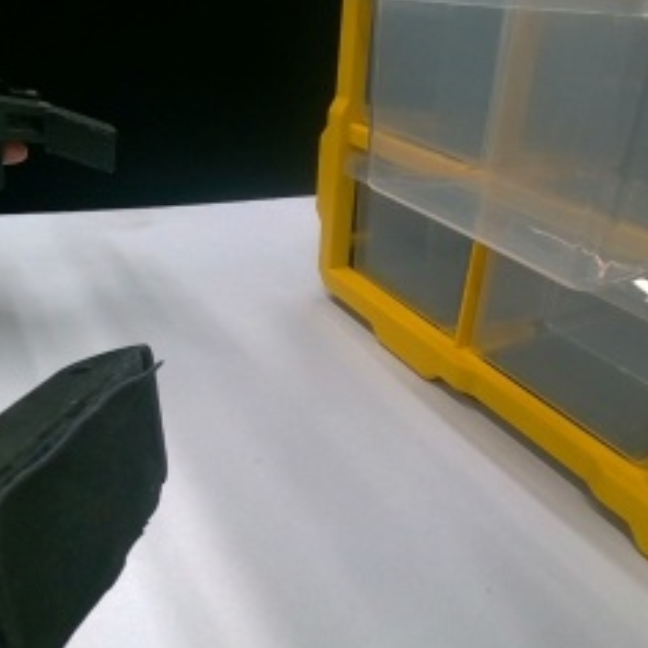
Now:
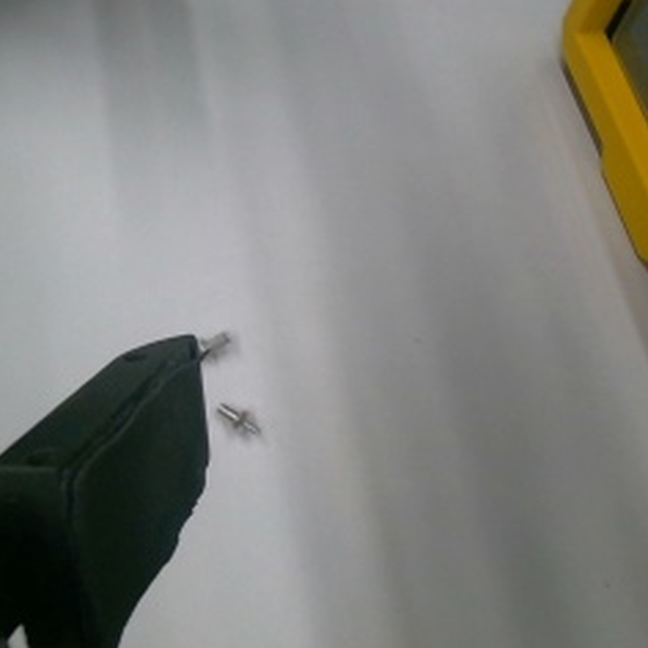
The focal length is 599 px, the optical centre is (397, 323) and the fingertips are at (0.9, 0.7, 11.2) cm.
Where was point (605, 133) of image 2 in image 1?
[371, 316]
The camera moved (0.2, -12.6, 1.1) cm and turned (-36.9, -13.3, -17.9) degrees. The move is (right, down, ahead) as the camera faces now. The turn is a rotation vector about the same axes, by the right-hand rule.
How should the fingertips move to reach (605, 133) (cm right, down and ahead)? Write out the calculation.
Same point in image 1: (371, 316)
Lens distortion: small
With the camera's turn undone = (371, 316) rotated by (36.9, 13.3, 17.9) degrees = (605, -122)
Shift in y = -122 − 133 = -255 px
Pixels from centre = -122 − 323 = -445 px
Depth = (focal length × move down − pixels from centre × move ahead) / shift = (599 × (-12.6) − (-445) × 1.1) / (-255) = (-7547.4 − (-489.5)) / (-255) = -7057.9 / (-255) = 27.7 cm
Right of the camera = (x − centre x) × depth / focal length = (605 − 397) × 27.7 / 599 = 9.6 cm
Down from the camera = (y − centre y) × depth / focal length = (133 − 323) × 27.7 / 599 = -8.8 cm
Offset = (right, down, depth) − fingertips = (9.6, -8.8, 27.7) − (0.9, 0.7, 11.2) = (8.7, -9.5, 16.5) cm
Between the fingers? no
